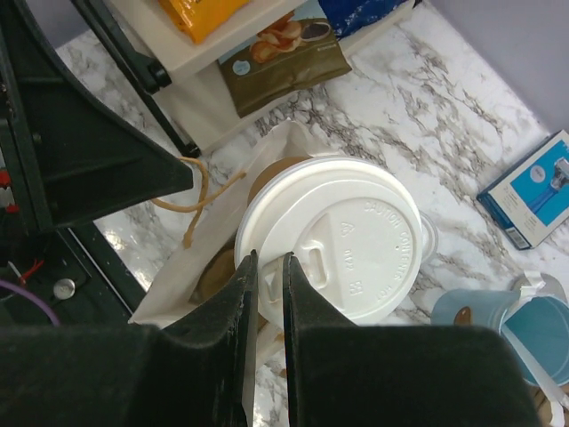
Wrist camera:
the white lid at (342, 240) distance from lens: 6in
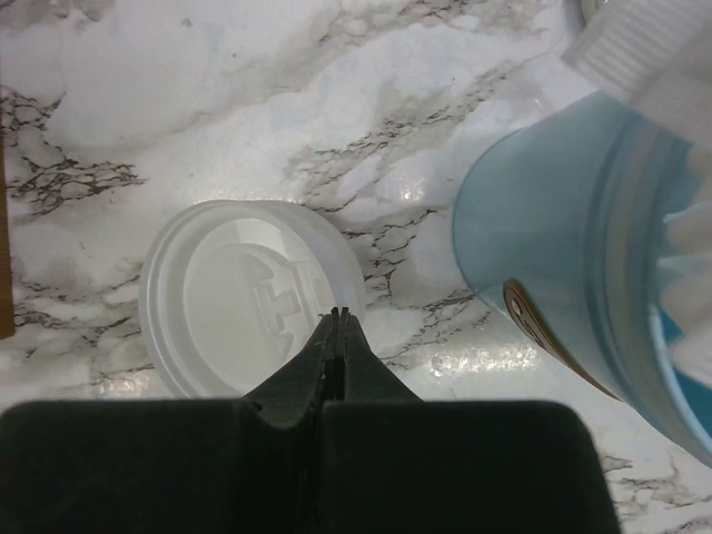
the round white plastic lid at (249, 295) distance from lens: 8in
